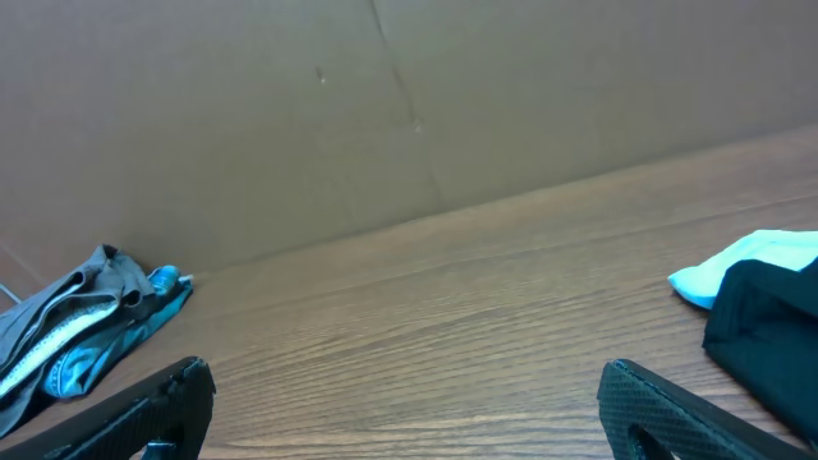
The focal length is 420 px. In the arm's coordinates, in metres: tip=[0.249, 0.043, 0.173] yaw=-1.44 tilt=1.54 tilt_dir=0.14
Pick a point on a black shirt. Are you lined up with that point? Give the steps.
Black shirt: pixel (767, 334)
Where the gripper would land if lowered straight down: below the picture
Error right in the picture ≈ 0.188 m
Error up in the picture ≈ 0.139 m
Picture right, in the arm's axes = (cos(yaw), sin(yaw)) = (cos(-1.44), sin(-1.44)) = (0.130, -0.991)
Picture up, in the arm's axes = (-sin(yaw), cos(yaw)) = (0.991, 0.130)
Move = error right × picture right + error up × picture up = 0.188 × (0.130, -0.991) + 0.139 × (0.991, 0.130) = (0.162, -0.168) m
New position = tip + move = (0.249, 0.043) + (0.162, -0.168) = (0.411, -0.125) m
Distance to move = √(0.162² + (-0.168)²) = 0.233 m
Lined up (within 0.02 m)? 0.233 ≥ 0.02, so no
